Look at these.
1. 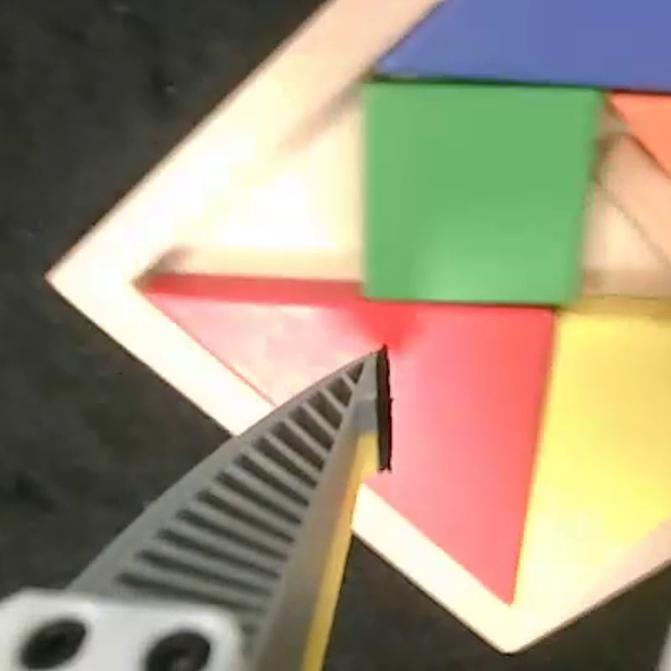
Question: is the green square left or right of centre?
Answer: right

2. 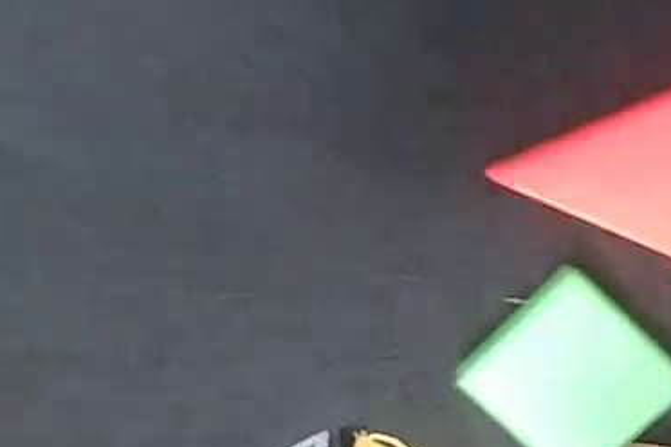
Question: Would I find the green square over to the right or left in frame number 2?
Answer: right

